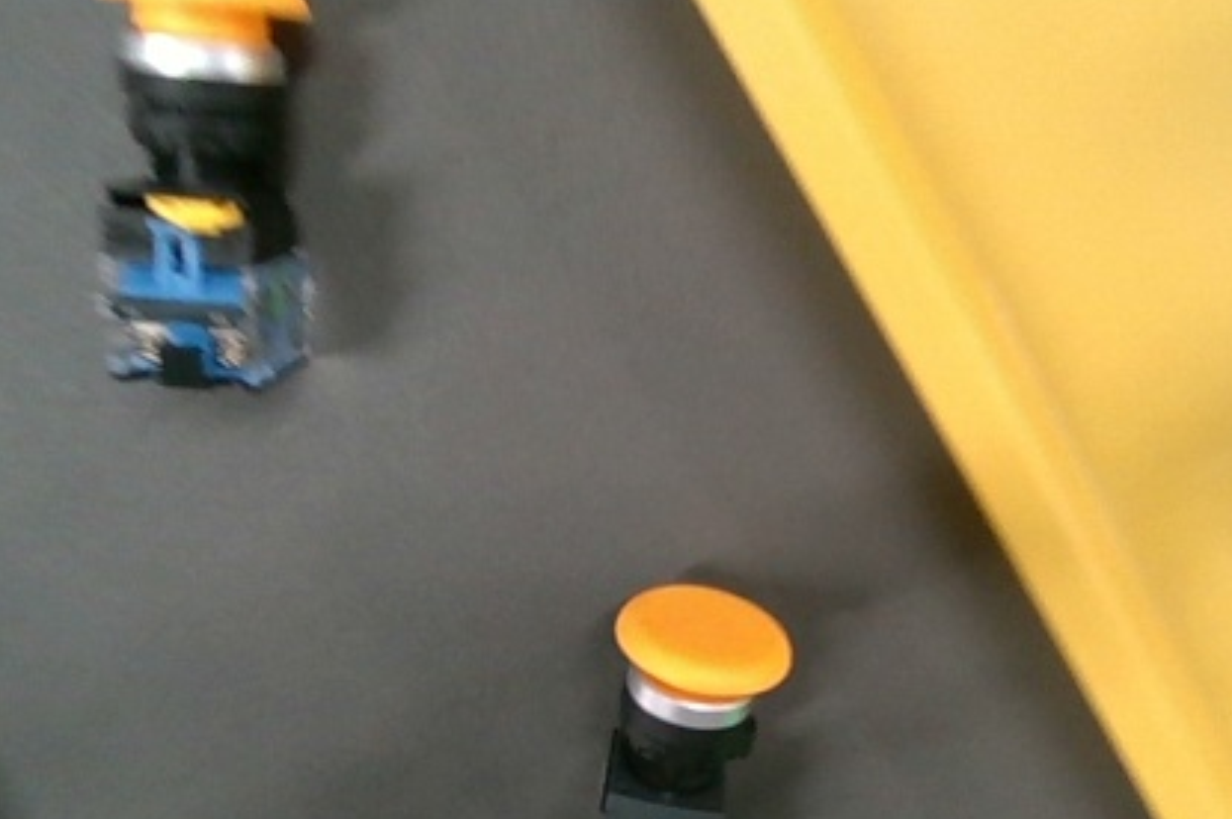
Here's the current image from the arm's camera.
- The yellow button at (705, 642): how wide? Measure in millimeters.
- 39 millimeters
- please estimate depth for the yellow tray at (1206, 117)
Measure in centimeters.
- 24.1 centimeters
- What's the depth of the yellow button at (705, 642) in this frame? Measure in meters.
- 0.250 meters
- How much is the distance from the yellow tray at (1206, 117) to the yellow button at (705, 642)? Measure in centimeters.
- 15.4 centimeters
